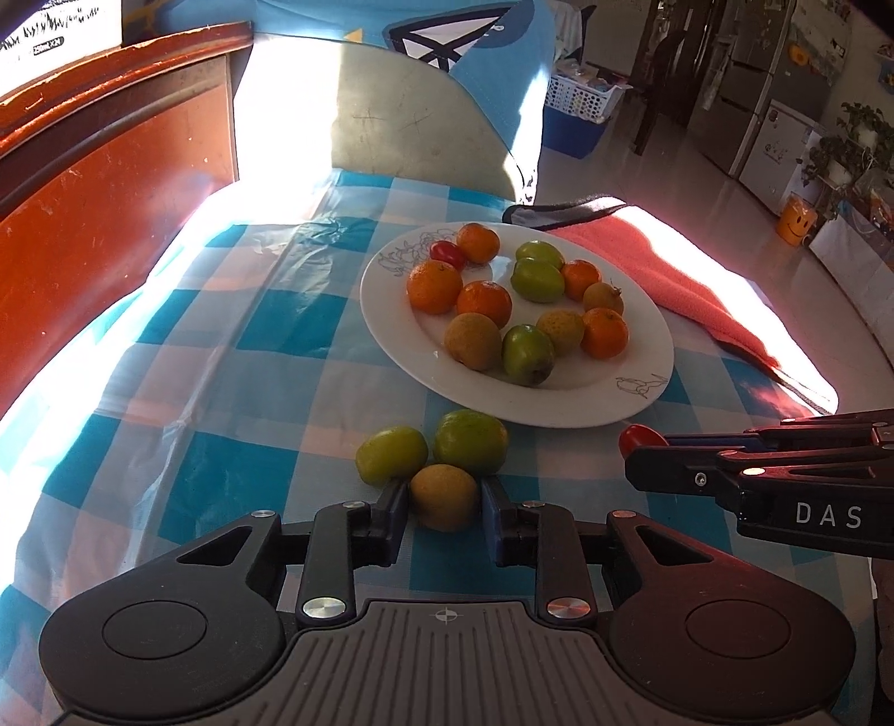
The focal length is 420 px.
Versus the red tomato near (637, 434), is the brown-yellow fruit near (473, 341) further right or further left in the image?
Left
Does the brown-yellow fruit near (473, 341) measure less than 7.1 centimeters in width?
Yep
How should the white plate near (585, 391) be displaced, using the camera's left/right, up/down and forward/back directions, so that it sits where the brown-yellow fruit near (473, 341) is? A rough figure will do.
Left: 6 centimeters, up: 3 centimeters and back: 1 centimeter
